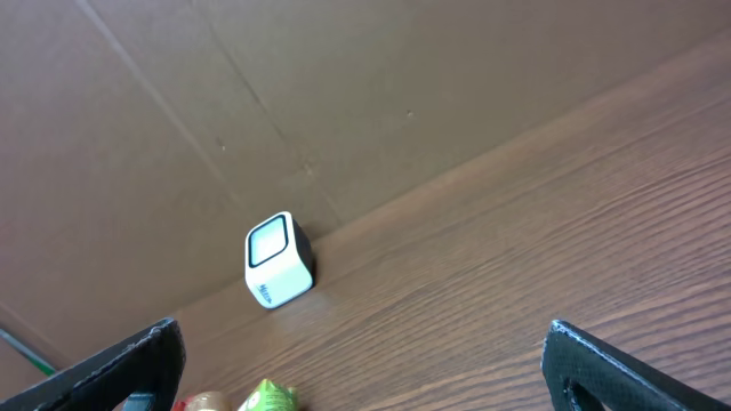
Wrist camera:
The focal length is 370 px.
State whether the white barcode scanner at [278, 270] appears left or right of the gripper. left
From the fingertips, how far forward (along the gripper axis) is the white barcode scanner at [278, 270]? 365 mm
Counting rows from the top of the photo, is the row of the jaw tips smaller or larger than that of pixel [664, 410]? smaller
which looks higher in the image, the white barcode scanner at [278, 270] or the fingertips the white barcode scanner at [278, 270]
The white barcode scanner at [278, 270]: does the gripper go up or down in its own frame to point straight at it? down
